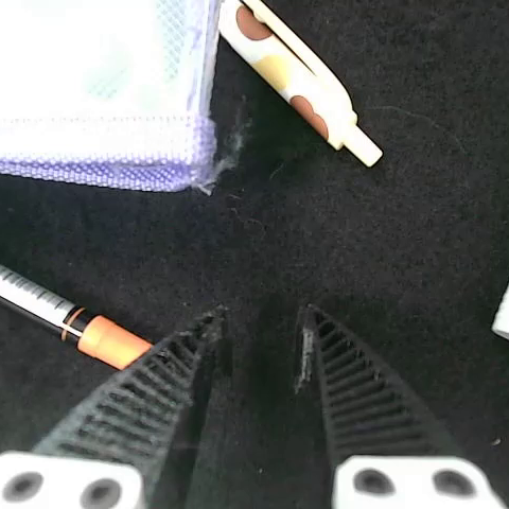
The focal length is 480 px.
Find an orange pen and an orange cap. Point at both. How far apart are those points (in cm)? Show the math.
Orange pen: at (84, 329), depth: about 13.2 cm
Orange cap: at (105, 341), depth: about 13.2 cm
Difference across the image: about 0.7 cm
Depth difference = 13.2 - 13.2 = 0.0 cm
Total distance = sqrt(difference across the image^2 + depth difference^2) = sqrt(0.7^2 + 0.0^2) = 0.7 cm
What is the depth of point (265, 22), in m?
0.137
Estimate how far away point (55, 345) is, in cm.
14.3
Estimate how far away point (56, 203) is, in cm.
14.7
